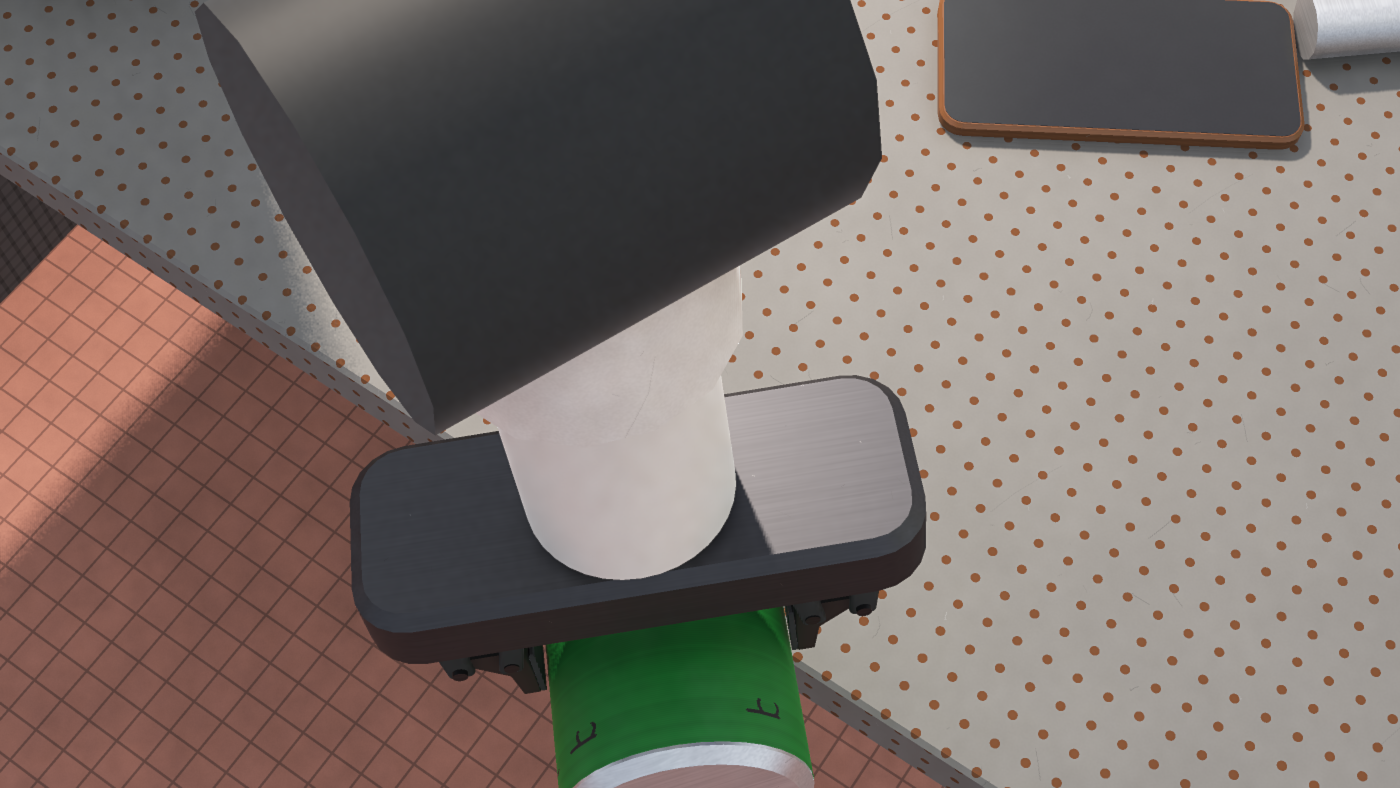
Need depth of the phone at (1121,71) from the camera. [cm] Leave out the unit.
75.8
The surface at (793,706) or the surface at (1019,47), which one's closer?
surface at (793,706)
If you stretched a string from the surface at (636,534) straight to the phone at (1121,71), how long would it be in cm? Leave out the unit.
38.5
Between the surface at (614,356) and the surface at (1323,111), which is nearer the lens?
surface at (614,356)
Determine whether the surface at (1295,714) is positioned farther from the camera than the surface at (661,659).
Yes.
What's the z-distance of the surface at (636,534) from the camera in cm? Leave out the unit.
46.4
